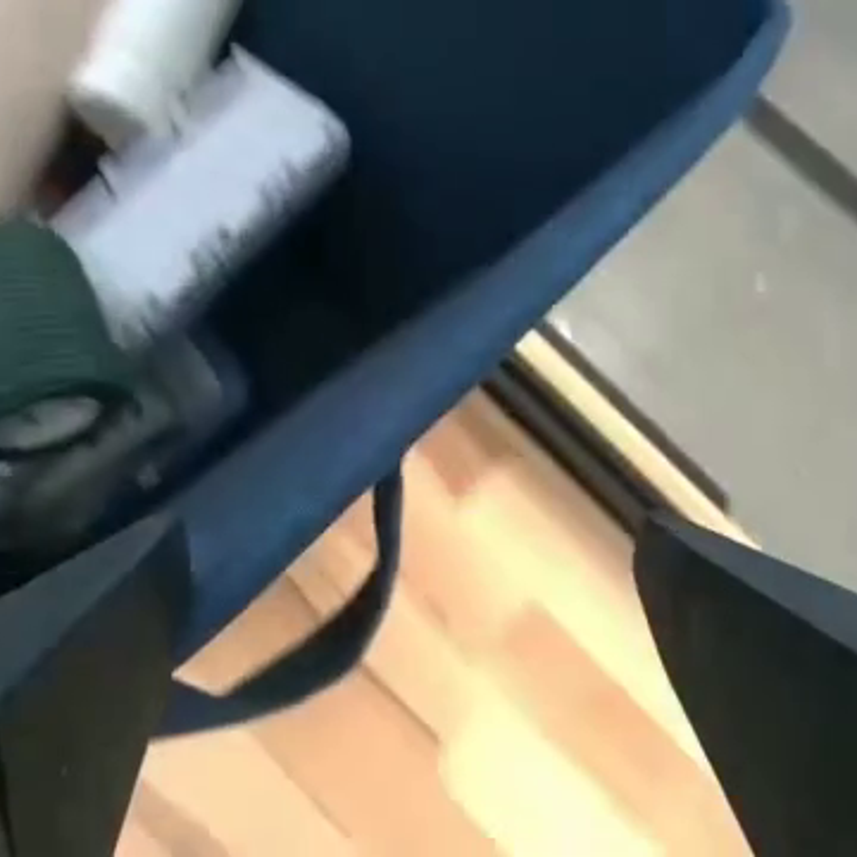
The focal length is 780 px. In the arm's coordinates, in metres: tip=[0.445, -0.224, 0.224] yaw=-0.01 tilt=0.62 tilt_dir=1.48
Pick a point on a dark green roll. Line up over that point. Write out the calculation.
Dark green roll: at (8, 334)
Where the gripper would land: (357, 606)
Offset right in the picture ~ -0.094 m
Offset up in the picture ~ 0.060 m
Picture right, in the arm's axes = (cos(yaw), sin(yaw)) = (cos(-0.01), sin(-0.01)) = (1.000, -0.010)
Picture up, in the arm's axes = (-sin(yaw), cos(yaw)) = (0.010, 1.000)
Move = offset right * picture right + offset up * picture up = -0.094 * (1.000, -0.010) + 0.060 * (0.010, 1.000) = (-0.093, 0.061) m
New position = tip + move = (0.445, -0.224) + (-0.093, 0.061) = (0.352, -0.163) m
Distance to move = sqrt((-0.093)**2 + 0.061**2) = 0.111 m
Lined up to begin with (within 0.02 m)? 0.111 >= 0.02, so no
